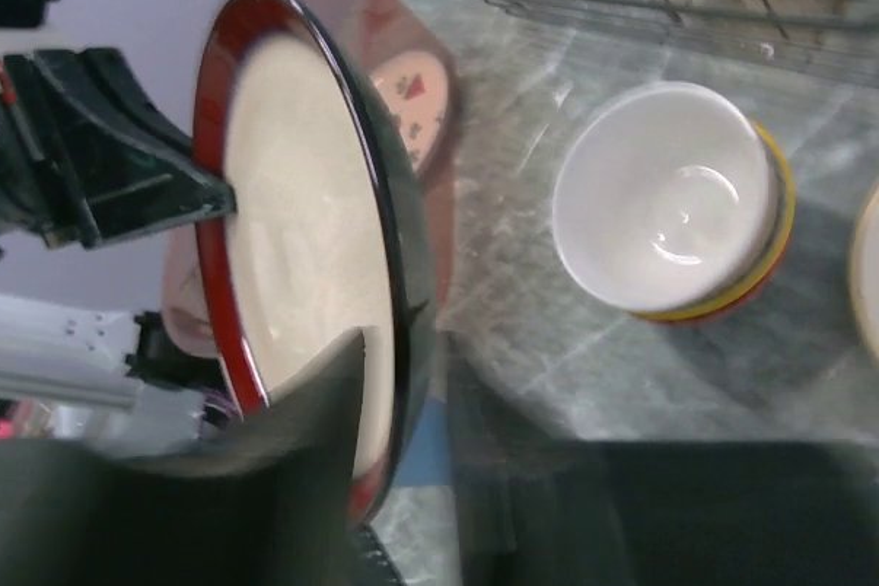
Prompt: How far does the red-rimmed plate located at (258, 13) sit from the gripper fingertips, in centimeters? A rough figure will do. Use a full sentence.
Response: From the end effector fingertips to the red-rimmed plate located at (258, 13) it is 13 cm.

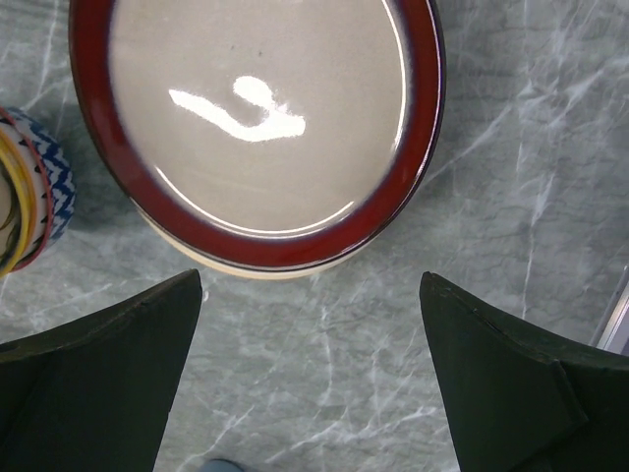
Prompt: How far does the red-rimmed plate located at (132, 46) sit from the gripper fingertips, in centimeters? A rough figure will do. Use a full sentence.
Response: From the end effector fingertips to the red-rimmed plate it is 17 cm.

